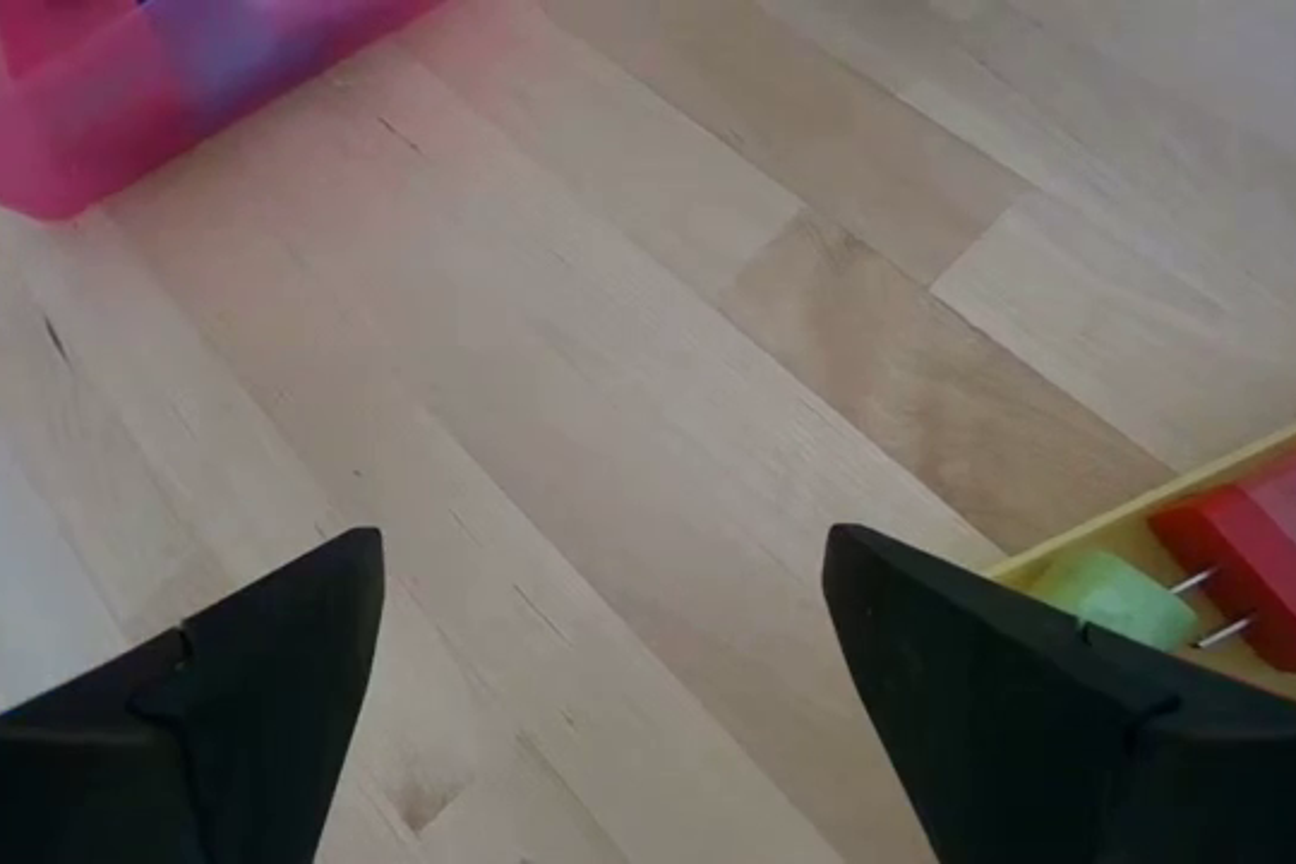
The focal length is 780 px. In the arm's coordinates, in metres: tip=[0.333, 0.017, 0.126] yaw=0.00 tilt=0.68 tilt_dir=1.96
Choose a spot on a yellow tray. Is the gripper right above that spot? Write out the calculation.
Yellow tray: at (1117, 531)
Where the gripper would land: (711, 606)
Gap right in the image ≈ 0.110 m
Gap up in the image ≈ 0.019 m
Image right, in the arm's axes = (cos(yaw), sin(yaw)) = (cos(0.00), sin(0.00)) = (1.000, 0.000)
Image up, in the arm's axes = (-sin(yaw), cos(yaw)) = (0.000, 1.000)
Move = gap right × image right + gap up × image up = 0.110 × (1.000, 0.000) + 0.019 × (0.000, 1.000) = (0.110, 0.019) m
Goal = tip + move = (0.333, 0.017) + (0.110, 0.019) = (0.443, 0.036) m
Distance to move = √(0.110² + 0.019²) = 0.112 m
Lined up (within 0.02 m)? 0.112 ≥ 0.02, so no
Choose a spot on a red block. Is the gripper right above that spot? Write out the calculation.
Red block: at (1234, 531)
Where the gripper would land: (711, 606)
Gap right in the image ≈ 0.124 m
Gap up in the image ≈ 0.016 m
Image right, in the arm's axes = (cos(yaw), sin(yaw)) = (cos(0.00), sin(0.00)) = (1.000, 0.000)
Image up, in the arm's axes = (-sin(yaw), cos(yaw)) = (0.000, 1.000)
Move = gap right × image right + gap up × image up = 0.124 × (1.000, 0.000) + 0.016 × (0.000, 1.000) = (0.124, 0.016) m
Goal = tip + move = (0.333, 0.017) + (0.124, 0.016) = (0.457, 0.033) m
Distance to move = √(0.124² + 0.016²) = 0.125 m
Lined up (within 0.02 m)? 0.125 ≥ 0.02, so no
